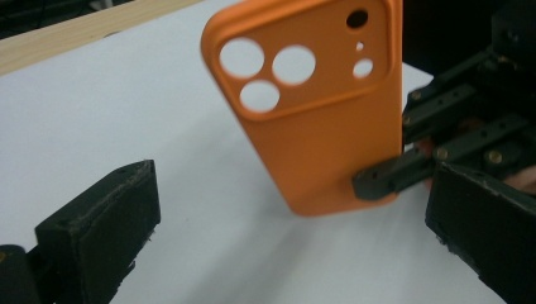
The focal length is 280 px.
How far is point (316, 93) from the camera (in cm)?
11.7
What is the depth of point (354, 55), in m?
0.105
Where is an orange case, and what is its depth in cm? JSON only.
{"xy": [328, 132], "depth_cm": 13.4}
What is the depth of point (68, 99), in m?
0.263
